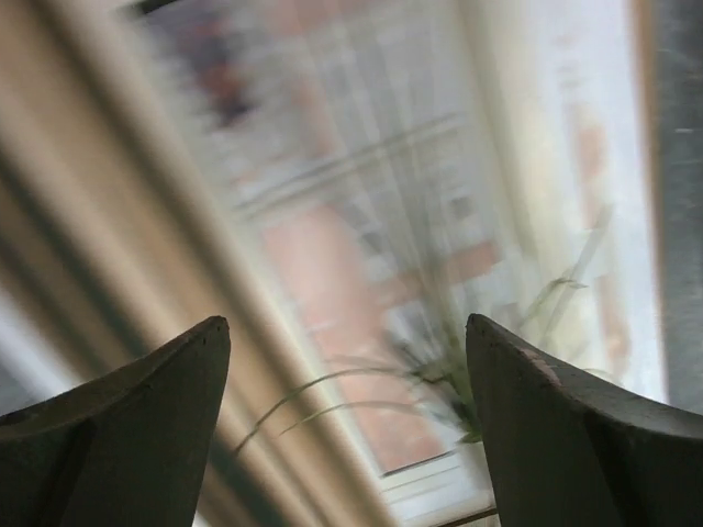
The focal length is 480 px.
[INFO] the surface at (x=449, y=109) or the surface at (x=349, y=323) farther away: surface at (x=349, y=323)
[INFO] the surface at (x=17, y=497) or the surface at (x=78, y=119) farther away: surface at (x=78, y=119)
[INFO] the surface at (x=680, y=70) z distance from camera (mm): 190
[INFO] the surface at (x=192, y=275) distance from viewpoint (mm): 215
